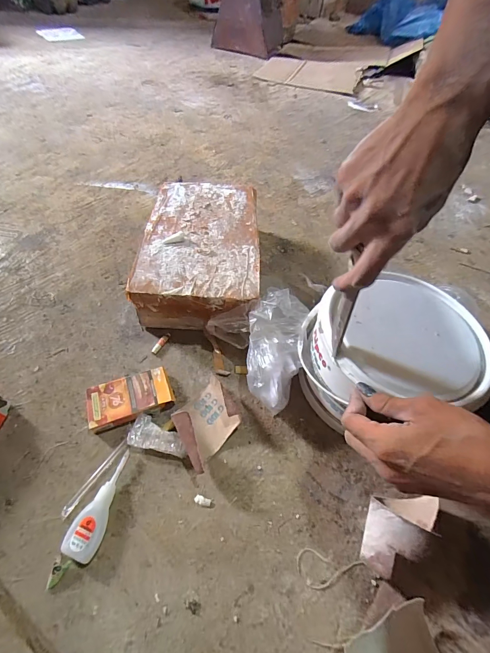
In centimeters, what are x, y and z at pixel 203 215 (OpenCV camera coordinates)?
(-7.1, -18.8, 49.9)

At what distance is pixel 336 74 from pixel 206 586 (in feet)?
5.510

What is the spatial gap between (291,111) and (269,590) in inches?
47.90

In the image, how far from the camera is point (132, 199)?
65.9 centimetres

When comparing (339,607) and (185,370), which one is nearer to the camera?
(339,607)

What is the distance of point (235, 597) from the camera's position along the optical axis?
0.322m

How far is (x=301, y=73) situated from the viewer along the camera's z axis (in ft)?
4.114

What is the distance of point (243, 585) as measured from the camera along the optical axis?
32.8 cm

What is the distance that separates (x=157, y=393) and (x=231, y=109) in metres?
1.001

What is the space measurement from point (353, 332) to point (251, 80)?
128.7cm

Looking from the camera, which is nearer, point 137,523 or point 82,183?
point 137,523

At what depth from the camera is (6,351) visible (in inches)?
17.12

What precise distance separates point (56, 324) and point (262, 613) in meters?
0.433

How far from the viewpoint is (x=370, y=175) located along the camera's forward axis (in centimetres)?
21.7

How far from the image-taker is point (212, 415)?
0.411 meters

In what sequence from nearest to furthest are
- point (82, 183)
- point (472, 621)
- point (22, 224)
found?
point (472, 621)
point (22, 224)
point (82, 183)

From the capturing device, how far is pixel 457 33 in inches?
7.76

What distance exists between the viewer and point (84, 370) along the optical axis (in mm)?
432

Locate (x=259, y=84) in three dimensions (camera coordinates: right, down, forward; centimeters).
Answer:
(5.2, -95.1, 114.4)

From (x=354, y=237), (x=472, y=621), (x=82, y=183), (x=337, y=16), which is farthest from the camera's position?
(x=337, y=16)

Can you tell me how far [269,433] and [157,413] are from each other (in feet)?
0.470

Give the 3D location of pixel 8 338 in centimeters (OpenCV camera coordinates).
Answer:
(-35.8, 1.5, 44.7)

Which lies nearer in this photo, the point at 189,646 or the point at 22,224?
the point at 189,646
